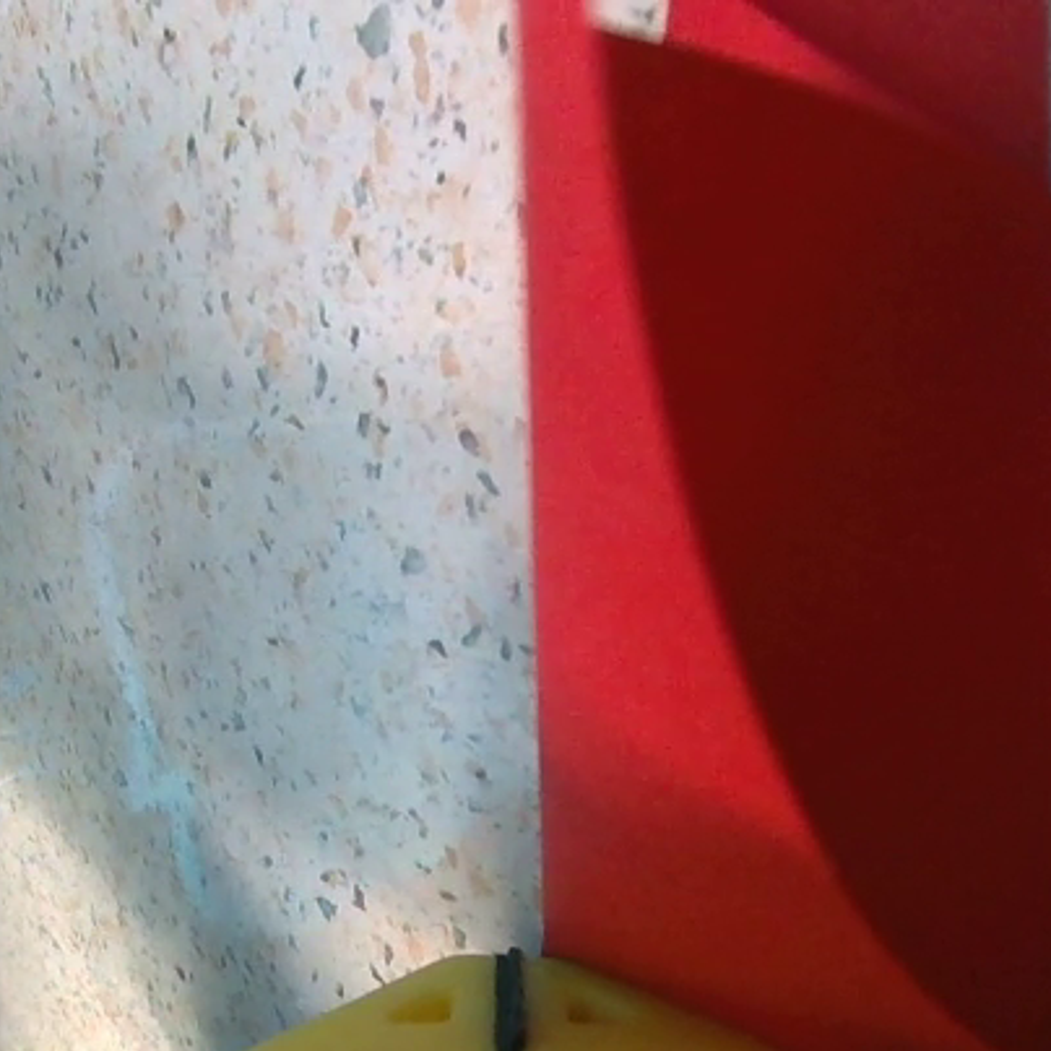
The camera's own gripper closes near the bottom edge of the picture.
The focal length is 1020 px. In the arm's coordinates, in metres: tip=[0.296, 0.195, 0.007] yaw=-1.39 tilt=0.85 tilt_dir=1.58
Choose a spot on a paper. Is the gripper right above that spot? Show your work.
Paper: at (836, 651)
Where the gripper would land: (540, 998)
Error right in the picture ≈ 0.027 m
Error up in the picture ≈ 0.043 m
Picture right, in the arm's axes = (cos(yaw), sin(yaw)) = (cos(-1.39), sin(-1.39)) = (0.180, -0.984)
Picture up, in the arm's axes = (-sin(yaw), cos(yaw)) = (0.984, 0.180)
Move = error right × picture right + error up × picture up = 0.027 × (0.180, -0.984) + 0.043 × (0.984, 0.180) = (0.047, -0.019) m
Target = tip + move = (0.296, 0.195) + (0.047, -0.019) = (0.343, 0.176) m
Distance to move = √(0.047² + (-0.019)²) = 0.051 m
Lined up (within 0.02 m)? 0.051 ≥ 0.02, so no
